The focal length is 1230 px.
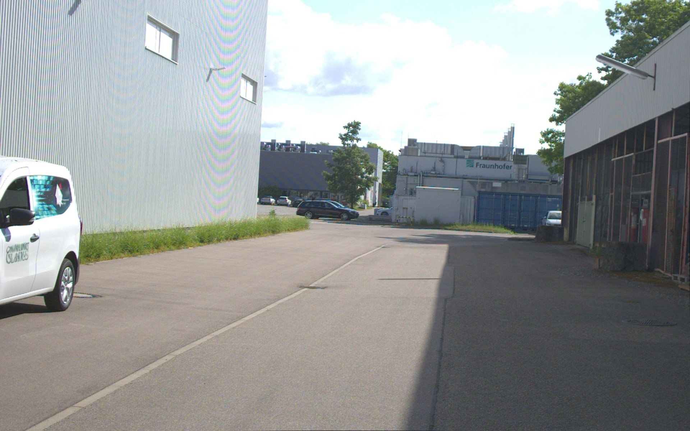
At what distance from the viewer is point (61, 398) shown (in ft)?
30.4

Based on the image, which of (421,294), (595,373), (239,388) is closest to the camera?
(239,388)

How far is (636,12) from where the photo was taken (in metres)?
66.2

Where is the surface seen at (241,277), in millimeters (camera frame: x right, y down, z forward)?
(-1945, 1265, 23735)

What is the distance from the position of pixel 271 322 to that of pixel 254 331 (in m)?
1.22

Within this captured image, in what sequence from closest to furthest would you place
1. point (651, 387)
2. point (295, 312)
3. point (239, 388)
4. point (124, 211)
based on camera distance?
point (239, 388) < point (651, 387) < point (295, 312) < point (124, 211)

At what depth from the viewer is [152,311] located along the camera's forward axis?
15925mm

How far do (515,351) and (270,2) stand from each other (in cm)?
4470

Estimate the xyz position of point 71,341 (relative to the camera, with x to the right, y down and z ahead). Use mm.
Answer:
(-2715, 1300, 12341)

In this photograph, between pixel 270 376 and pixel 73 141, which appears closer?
pixel 270 376

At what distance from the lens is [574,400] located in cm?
980

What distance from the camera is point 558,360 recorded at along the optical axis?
12.4 metres

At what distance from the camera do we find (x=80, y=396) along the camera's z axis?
9.33 meters

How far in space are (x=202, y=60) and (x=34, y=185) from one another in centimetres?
2966

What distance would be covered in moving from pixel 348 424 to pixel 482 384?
2.32 metres

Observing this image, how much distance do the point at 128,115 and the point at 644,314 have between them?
1940 cm

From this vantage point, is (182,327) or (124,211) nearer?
(182,327)

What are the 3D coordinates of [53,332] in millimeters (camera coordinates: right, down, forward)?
(-3008, 1260, 12823)

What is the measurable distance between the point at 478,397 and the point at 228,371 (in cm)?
236

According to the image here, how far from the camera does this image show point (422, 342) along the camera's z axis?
44.6 feet

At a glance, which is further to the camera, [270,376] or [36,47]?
[36,47]

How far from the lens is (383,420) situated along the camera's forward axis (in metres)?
8.72

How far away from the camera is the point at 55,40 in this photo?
27.8 meters
